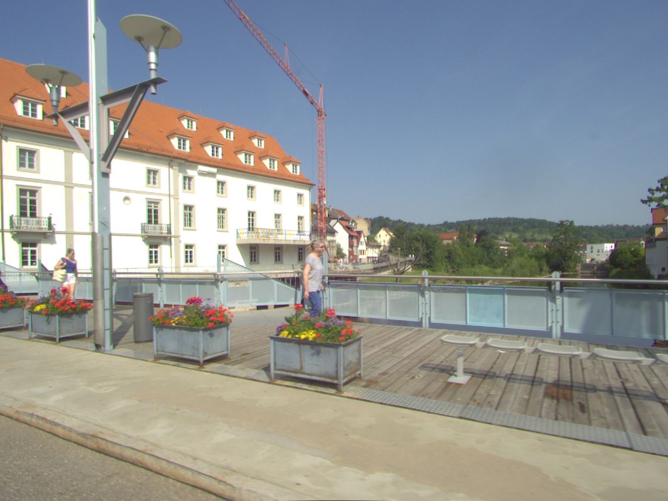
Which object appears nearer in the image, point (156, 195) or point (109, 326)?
point (109, 326)

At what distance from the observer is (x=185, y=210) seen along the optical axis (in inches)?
1536

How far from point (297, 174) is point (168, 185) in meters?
18.2

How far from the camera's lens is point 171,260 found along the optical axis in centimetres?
3710

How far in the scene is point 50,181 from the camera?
30.2 metres

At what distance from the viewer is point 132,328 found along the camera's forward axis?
818 cm

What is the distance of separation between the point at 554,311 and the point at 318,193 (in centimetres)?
7193

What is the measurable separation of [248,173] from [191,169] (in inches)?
254

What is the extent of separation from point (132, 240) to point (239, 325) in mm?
30245

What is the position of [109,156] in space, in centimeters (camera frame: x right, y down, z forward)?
(-345, -139, 633)

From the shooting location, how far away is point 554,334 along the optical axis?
22.3 ft

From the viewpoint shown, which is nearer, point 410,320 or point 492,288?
point 492,288

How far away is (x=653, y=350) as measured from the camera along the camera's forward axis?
19.9 feet

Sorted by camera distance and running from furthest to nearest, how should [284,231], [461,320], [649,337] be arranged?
[284,231] → [461,320] → [649,337]

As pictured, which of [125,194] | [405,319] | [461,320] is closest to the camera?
[461,320]

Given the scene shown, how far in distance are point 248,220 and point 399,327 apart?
38035 mm

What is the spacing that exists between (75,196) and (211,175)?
1259 centimetres

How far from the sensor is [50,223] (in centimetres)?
2962

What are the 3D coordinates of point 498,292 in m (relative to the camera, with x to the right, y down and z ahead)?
(2.96, 0.72, 7.36)

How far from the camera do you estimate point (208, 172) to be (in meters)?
40.7

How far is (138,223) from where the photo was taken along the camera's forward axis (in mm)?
35029

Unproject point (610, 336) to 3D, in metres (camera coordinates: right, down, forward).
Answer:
(4.40, 1.32, 6.51)

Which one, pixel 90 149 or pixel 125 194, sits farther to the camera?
pixel 125 194
